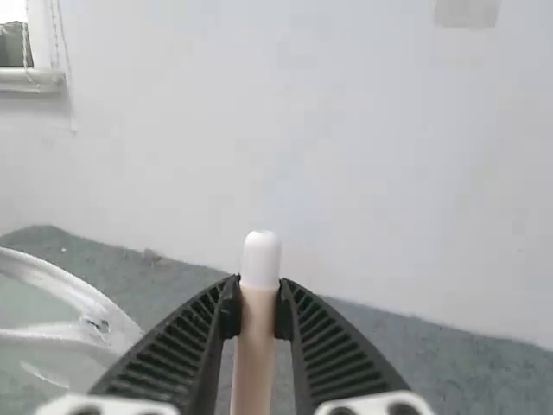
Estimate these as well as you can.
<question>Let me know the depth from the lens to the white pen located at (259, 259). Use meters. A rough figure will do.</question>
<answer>0.12 meters</answer>
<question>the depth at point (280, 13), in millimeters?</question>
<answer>455 millimeters</answer>
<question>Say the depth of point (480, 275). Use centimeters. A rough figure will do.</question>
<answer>46 centimeters</answer>
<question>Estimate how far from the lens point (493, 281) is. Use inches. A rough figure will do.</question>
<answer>18 inches</answer>
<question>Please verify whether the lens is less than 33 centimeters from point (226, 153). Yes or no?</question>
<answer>No</answer>
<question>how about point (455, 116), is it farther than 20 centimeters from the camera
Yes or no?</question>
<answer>Yes</answer>
